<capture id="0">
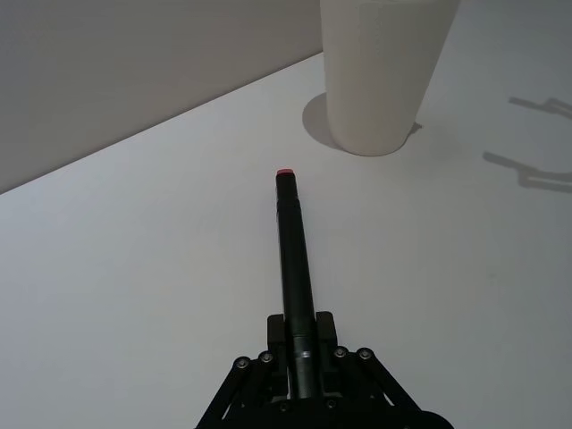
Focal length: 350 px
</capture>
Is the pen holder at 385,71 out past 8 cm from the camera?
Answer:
yep
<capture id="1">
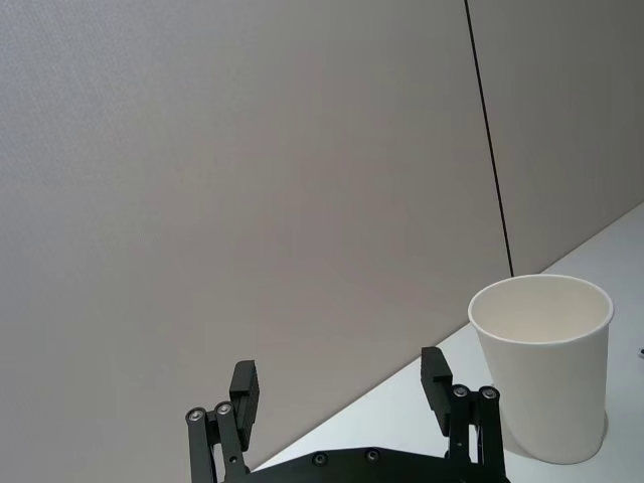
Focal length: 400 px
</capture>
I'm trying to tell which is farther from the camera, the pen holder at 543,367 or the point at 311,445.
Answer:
The point at 311,445, by depth.
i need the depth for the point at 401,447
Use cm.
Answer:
Close to 33.7 cm.
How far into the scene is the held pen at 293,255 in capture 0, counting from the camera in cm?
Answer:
I'd say 18.1 cm.
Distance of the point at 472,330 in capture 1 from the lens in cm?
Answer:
Somewhere near 46.0 cm.
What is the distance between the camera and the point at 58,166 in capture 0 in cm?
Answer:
27.1 cm, roughly.
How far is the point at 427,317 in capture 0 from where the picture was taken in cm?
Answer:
Its depth is about 18.6 cm.
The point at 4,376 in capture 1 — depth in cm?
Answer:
I'd estimate 26.0 cm.
